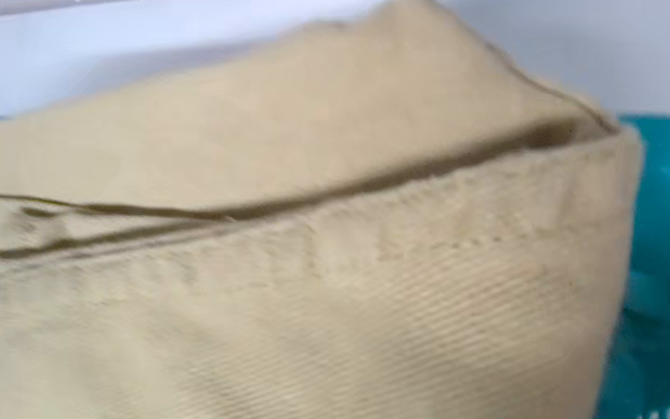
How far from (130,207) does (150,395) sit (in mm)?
45

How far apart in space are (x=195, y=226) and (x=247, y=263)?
2.1 centimetres

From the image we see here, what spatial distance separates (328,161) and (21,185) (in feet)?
0.33

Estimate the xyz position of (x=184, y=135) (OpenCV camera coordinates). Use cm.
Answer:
(-3.3, -1.5, 13.4)

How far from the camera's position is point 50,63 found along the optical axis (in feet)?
1.44

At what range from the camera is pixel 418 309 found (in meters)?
0.10

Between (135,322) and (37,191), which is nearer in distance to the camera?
(135,322)

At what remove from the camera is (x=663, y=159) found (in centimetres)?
11.2

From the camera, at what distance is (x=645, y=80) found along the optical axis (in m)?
0.24

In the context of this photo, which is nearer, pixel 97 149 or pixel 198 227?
pixel 198 227

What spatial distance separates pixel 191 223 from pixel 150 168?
1.7 centimetres

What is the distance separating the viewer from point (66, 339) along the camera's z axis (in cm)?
14.8

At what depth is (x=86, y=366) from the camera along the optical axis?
14.9 centimetres

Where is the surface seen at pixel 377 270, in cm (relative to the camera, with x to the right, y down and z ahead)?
(0.9, 1.1, 10.1)

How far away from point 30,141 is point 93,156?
0.070ft

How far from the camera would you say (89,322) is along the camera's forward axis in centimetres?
14.2

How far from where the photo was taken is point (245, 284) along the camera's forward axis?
0.388 ft

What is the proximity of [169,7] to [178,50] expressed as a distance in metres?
0.04

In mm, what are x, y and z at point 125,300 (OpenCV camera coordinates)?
(-48, 21, 134)

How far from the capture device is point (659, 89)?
234 millimetres
